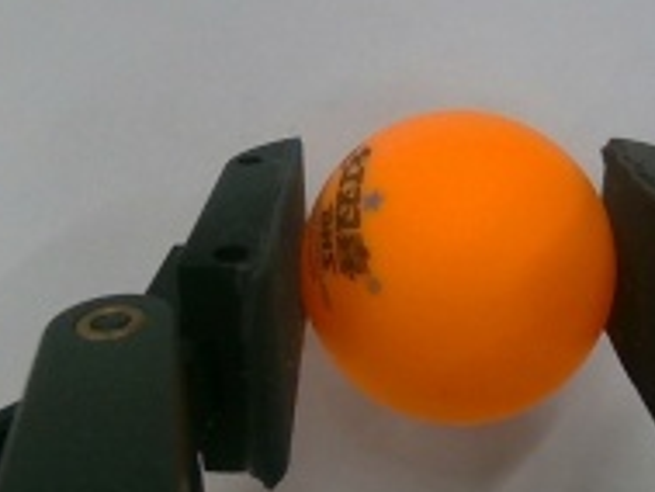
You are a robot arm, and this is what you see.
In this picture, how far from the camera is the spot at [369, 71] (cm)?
14cm
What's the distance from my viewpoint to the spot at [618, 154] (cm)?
10cm
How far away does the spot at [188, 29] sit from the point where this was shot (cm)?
14cm
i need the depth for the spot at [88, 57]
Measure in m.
0.14m
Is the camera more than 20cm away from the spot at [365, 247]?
no
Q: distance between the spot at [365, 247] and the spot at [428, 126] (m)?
0.02m
